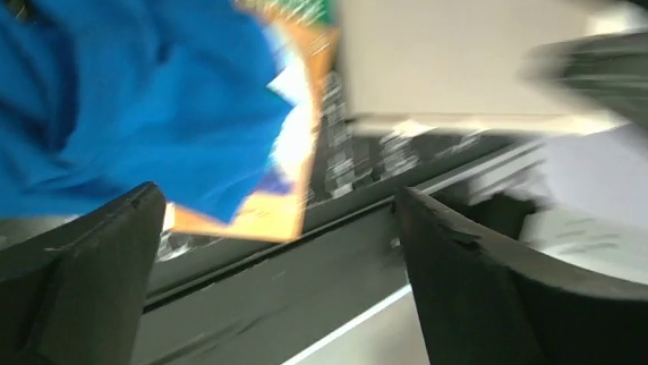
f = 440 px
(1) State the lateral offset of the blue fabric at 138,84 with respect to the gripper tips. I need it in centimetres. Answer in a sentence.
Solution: In the left-right direction, the blue fabric at 138,84 is displaced from the claw by 9.2cm left.
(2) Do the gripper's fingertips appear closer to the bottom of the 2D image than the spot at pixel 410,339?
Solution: No.
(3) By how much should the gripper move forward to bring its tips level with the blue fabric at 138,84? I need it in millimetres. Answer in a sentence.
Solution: Ignoring sideways offset, the blue fabric at 138,84 is ahead of the fingertips along the gripper's axis by 122mm.
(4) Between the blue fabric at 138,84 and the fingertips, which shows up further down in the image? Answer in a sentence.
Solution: In the image, the fingertips appear further down.
